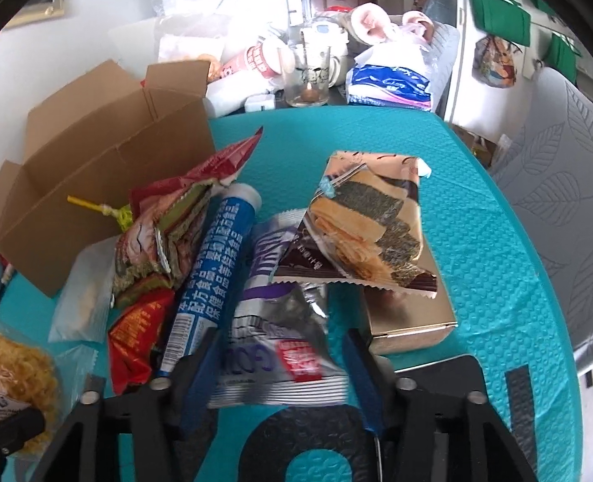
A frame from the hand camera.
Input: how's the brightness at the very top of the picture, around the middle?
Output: very bright, kind of washed out
Input: I need to know which is nearer the camera, the blue tube near (213, 281) or the surface at (326, 270).
Output: the surface at (326, 270)
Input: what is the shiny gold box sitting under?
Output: it's under a snack packet with a brown and tan design.
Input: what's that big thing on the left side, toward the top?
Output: it's an open brown cardboard box.
Input: Is the black phone near (434, 381) more than 20 centimetres from where the picture was taken? (yes/no)
Output: no
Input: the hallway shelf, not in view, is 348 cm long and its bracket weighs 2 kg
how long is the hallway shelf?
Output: 348 cm
Input: Can you tell if the seaweed snack packet near (367, 236) is more than 6.1 centimetres away from the camera? (yes/no)
Output: yes
